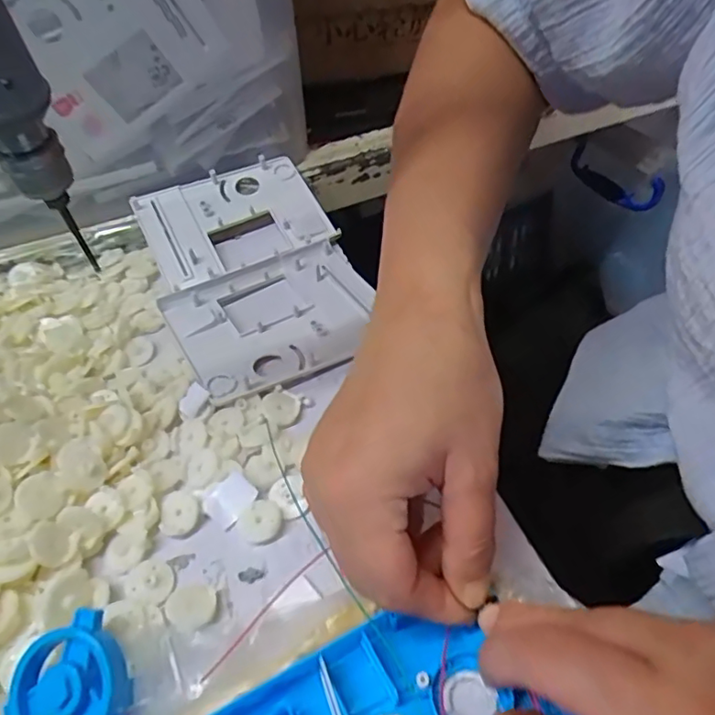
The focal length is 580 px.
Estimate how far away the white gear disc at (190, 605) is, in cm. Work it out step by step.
Edges: (163, 607), (217, 607)
Actual span ~ 2.6 cm
Span in the image = 217 - 163 = 54 px
Depth = focal length * actual span / span in the image = 580 * 2.6 / 54 = 27.9 cm
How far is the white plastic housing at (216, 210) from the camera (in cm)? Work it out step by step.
Edges: (148, 247), (311, 190)
Actual span ~ 14.5 cm
Span in the image = sqrt((311 - 148)**2 + (247 - 190)**2) = 173 px
Depth = focal length * actual span / span in the image = 580 * 14.5 / 173 = 48.6 cm
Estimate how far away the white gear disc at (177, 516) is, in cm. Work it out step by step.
Edges: (180, 489), (179, 537)
Actual span ~ 2.6 cm
Span in the image = sqrt((180 - 179)**2 + (537 - 489)**2) = 48 px
Depth = focal length * actual span / span in the image = 580 * 2.6 / 48 = 31.4 cm
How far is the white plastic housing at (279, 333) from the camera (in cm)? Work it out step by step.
Edges: (185, 356), (374, 290)
Actual span ~ 14.3 cm
Span in the image = sqrt((374 - 185)**2 + (356 - 290)**2) = 200 px
Depth = focal length * actual span / span in the image = 580 * 14.3 / 200 = 41.5 cm
